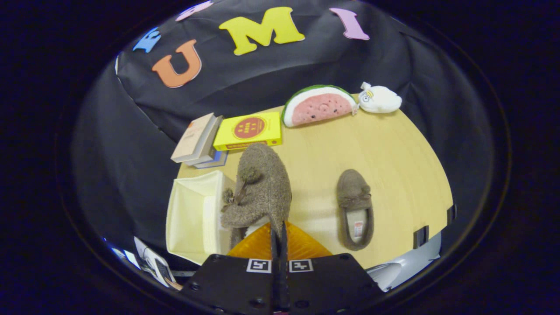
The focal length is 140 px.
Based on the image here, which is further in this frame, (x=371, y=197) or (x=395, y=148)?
(x=395, y=148)

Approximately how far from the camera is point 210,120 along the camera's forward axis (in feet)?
1.904

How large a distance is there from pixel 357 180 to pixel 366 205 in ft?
0.256

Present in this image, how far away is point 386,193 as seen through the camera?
1.001 feet

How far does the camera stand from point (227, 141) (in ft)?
1.650

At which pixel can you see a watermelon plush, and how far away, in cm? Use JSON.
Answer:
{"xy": [319, 104], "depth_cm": 47.1}

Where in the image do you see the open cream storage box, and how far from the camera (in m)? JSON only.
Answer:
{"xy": [192, 217], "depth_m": 0.338}

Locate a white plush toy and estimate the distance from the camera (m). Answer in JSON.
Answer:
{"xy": [379, 99], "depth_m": 0.414}

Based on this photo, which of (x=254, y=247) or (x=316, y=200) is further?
(x=316, y=200)

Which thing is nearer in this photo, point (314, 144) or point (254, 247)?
point (254, 247)

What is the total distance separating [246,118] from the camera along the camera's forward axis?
1.894 ft

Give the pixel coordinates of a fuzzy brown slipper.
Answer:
(260,188)

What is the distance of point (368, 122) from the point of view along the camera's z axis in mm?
498

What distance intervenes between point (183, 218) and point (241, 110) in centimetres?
71.8

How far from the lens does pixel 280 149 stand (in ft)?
1.689

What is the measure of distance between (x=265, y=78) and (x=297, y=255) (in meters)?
0.795

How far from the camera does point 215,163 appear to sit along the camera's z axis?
1.706 feet

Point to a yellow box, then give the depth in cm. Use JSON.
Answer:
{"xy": [248, 130], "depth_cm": 52.9}

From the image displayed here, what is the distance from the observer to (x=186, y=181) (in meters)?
0.316

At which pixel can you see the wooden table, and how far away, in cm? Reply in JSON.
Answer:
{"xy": [393, 153], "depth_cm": 37.9}

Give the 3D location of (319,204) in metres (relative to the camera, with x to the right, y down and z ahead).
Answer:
(0.092, 0.133, 0.347)

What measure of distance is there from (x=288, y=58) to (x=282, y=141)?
50.7cm

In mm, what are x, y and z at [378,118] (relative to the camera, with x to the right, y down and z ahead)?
(421, -213, 497)
